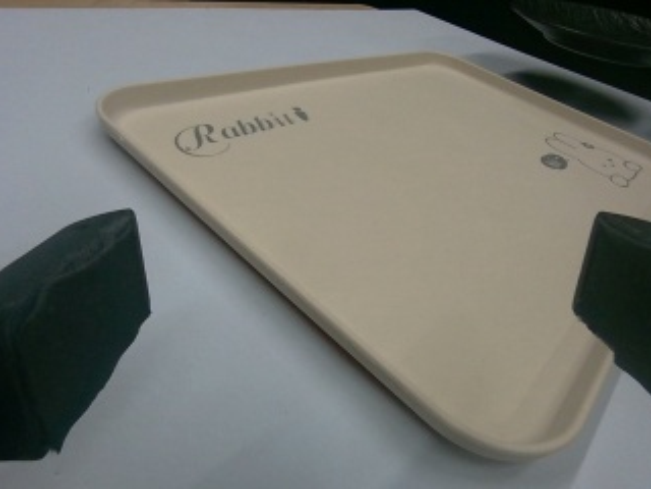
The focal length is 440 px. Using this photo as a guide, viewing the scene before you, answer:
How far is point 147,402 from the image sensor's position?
12.7 centimetres

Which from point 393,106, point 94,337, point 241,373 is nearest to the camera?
point 94,337

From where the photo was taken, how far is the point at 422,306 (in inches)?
7.14

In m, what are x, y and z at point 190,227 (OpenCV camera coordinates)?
(-0.059, -0.008, 0.194)

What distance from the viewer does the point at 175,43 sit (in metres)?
0.374

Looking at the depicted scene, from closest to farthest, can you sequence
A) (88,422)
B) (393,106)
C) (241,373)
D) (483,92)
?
1. (88,422)
2. (241,373)
3. (393,106)
4. (483,92)

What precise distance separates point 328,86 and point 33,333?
1.085 feet

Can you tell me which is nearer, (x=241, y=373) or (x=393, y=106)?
(x=241, y=373)

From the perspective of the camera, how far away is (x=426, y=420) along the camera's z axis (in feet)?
0.450

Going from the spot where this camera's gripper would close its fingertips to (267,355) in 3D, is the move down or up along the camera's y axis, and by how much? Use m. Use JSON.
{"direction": "down", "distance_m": 0.036}

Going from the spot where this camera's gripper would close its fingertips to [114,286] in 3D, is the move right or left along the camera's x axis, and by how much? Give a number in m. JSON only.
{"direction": "left", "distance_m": 0.045}

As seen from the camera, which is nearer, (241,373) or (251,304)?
(241,373)

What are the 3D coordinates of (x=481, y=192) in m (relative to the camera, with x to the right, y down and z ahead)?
(0.095, -0.032, 0.269)

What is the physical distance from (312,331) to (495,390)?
6.9 centimetres

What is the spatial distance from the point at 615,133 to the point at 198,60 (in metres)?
0.365

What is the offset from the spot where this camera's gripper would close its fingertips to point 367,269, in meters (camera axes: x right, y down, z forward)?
(0.007, 0.009, 0.079)

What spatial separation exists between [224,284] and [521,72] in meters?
0.529

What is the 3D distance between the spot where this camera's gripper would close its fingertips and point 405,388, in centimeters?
5.3

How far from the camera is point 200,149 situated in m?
0.238

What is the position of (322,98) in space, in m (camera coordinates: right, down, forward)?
(-0.002, -0.110, 0.333)

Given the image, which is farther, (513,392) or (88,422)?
(513,392)

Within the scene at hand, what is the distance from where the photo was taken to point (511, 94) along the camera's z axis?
1.441 feet

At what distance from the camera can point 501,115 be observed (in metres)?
0.395

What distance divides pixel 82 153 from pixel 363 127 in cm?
17.5

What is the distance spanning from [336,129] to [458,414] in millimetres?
203

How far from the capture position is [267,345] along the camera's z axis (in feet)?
0.505

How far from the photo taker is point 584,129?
402mm
